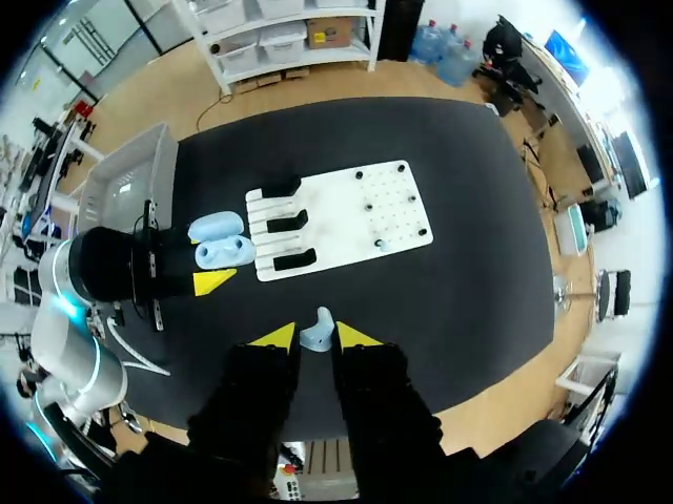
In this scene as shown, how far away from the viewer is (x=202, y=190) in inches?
14.96

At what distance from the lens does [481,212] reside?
1.158 feet

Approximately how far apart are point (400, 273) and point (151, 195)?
44.9 cm

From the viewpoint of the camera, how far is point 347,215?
1.165ft

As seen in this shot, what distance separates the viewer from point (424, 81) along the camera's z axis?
1.289 meters

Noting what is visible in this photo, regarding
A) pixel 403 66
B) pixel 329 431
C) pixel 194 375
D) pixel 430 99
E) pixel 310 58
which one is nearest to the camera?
pixel 329 431

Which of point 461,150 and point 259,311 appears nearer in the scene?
point 259,311

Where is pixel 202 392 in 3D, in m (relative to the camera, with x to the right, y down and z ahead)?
(-0.237, 0.288, 0.315)

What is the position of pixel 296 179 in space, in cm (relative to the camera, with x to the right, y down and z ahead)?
(-4.3, -10.3, 33.2)

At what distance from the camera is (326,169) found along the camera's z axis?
0.375 meters

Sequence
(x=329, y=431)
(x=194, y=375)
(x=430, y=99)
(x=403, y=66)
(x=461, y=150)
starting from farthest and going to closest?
(x=403, y=66)
(x=430, y=99)
(x=461, y=150)
(x=194, y=375)
(x=329, y=431)

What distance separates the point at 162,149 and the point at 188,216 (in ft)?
0.515

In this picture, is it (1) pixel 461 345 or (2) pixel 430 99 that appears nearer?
(1) pixel 461 345

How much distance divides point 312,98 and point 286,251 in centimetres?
139.1

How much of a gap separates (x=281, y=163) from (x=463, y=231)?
0.355 m

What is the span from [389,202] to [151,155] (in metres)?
0.557

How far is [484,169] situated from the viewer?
367 millimetres

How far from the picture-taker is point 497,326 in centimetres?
31.6

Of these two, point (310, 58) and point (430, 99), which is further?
point (310, 58)

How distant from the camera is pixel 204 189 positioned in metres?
0.380

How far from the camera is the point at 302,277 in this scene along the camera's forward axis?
0.346 meters

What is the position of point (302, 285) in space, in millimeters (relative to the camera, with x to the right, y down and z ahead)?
(-33, 62, 344)

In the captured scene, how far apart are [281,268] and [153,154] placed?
1.463 ft
